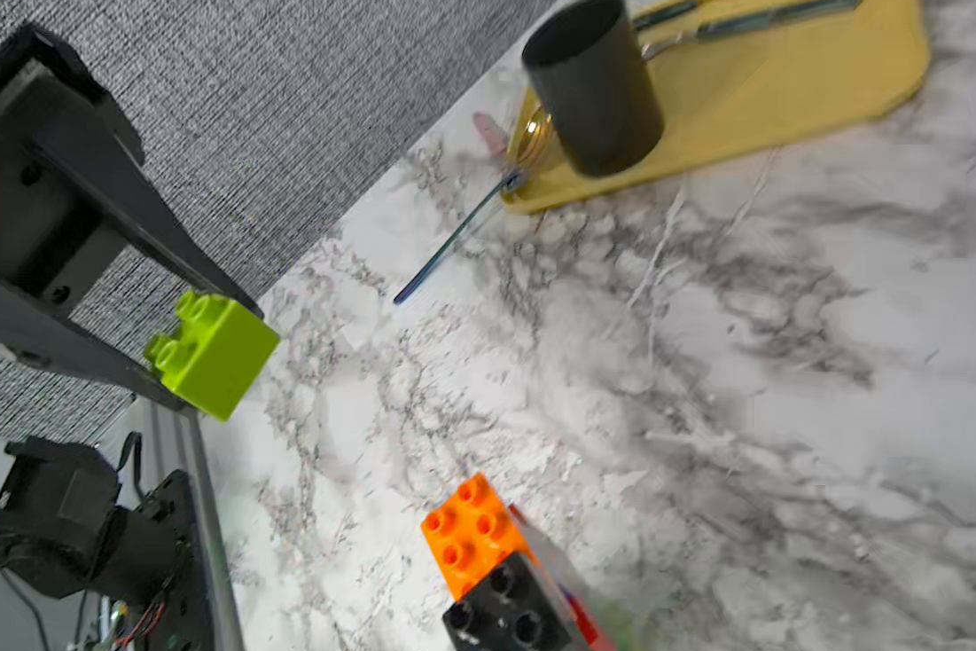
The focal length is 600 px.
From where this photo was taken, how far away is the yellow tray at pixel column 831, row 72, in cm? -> 41.4cm
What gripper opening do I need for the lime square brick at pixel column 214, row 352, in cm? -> 3.1cm
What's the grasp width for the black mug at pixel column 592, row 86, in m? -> 0.078m
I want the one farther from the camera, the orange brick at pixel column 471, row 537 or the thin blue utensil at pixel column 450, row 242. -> the thin blue utensil
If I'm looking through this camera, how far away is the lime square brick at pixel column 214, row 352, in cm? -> 17.9cm
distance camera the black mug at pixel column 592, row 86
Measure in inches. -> 16.9in
